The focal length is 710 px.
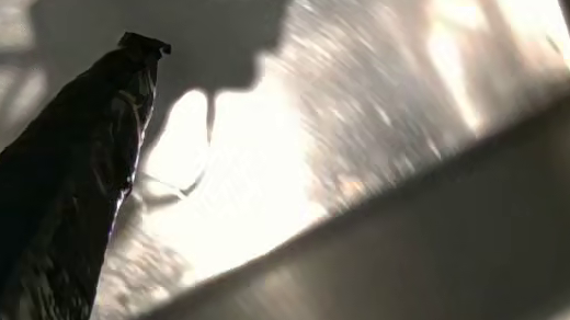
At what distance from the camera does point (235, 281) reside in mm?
458

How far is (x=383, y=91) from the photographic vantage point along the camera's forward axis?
466mm

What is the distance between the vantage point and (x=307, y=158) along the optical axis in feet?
1.525

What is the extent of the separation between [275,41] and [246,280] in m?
0.152

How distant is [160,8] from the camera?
43.5cm

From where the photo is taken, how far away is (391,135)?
0.472 meters

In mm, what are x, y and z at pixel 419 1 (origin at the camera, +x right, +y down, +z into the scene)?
(89, -104, 460)

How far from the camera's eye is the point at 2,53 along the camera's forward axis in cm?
42.3

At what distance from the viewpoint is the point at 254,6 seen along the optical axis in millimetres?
445

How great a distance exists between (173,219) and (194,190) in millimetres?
23

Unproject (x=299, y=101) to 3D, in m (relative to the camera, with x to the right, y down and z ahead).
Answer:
(0.010, -0.037, 0.459)

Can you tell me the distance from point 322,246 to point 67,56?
19.5 cm

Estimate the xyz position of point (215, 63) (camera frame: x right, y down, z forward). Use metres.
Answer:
(-0.042, -0.060, 0.446)

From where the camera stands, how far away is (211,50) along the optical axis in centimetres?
44.4

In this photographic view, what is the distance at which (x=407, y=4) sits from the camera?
0.459m
